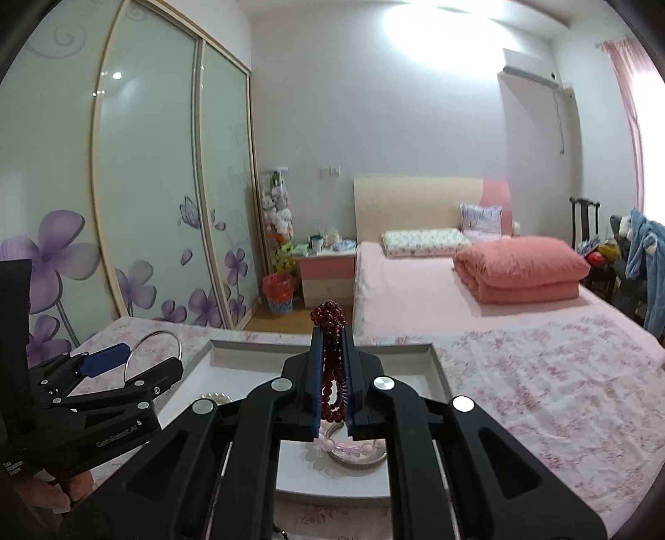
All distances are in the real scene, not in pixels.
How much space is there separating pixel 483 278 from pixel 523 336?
784 millimetres

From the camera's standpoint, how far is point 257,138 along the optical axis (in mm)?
2083

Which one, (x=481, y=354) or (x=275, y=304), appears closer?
(x=481, y=354)

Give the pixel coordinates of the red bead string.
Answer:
(330,315)

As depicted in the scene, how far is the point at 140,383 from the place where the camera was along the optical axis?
0.11 m

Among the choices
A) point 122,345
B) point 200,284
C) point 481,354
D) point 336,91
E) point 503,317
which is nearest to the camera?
point 122,345

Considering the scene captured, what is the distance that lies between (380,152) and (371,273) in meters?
1.15

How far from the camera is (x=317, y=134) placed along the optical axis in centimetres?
203.0

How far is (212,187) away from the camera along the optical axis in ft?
4.98

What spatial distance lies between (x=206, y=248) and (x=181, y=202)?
1.193 ft

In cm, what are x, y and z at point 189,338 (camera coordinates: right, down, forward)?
(-26.8, 13.0, 41.6)

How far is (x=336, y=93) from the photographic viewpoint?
1890 mm

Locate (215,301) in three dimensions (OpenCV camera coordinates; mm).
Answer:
(-777, 213, 1571)

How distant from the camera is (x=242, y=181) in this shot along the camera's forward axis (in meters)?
1.96

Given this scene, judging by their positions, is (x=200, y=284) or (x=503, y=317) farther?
(x=200, y=284)

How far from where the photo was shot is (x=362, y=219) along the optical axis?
2138 mm

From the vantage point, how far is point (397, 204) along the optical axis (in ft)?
6.79

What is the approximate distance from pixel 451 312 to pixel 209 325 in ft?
4.58
